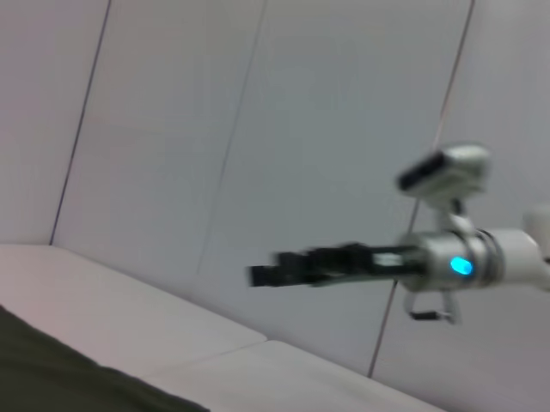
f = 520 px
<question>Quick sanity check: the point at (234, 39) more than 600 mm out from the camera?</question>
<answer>yep</answer>
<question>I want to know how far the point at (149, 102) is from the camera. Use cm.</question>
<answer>The point at (149, 102) appears at a camera distance of 104 cm.</answer>
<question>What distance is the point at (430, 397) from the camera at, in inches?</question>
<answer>The estimated depth of the point at (430, 397) from the camera is 31 in.</answer>
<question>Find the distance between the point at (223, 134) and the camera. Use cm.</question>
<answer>The camera sees the point at (223, 134) at a depth of 96 cm.</answer>
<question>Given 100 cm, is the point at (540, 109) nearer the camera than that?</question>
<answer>yep</answer>
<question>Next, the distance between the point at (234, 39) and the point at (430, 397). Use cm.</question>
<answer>The direct distance between the point at (234, 39) and the point at (430, 397) works out to 69 cm.</answer>
